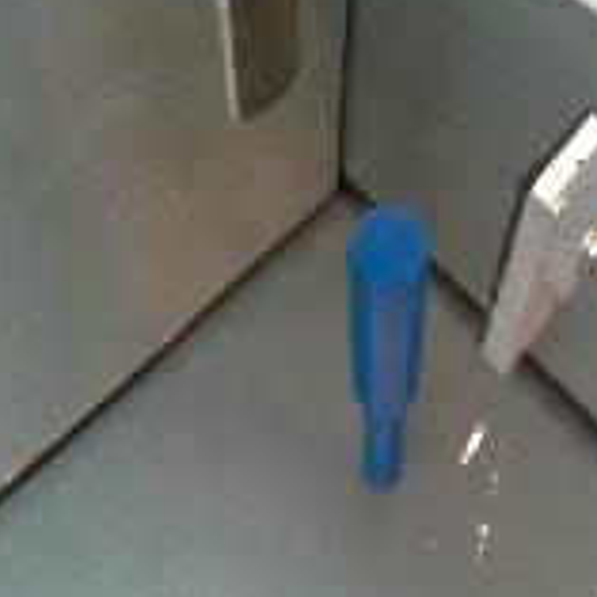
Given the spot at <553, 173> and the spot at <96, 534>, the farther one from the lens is the spot at <96, 534>.
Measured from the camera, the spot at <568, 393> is 25 cm away.
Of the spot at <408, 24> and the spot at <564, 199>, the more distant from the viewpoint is the spot at <408, 24>.
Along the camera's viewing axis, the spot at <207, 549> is 23 cm out.
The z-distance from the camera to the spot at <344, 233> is 30 cm.
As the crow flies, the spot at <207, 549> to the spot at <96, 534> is 4 cm.
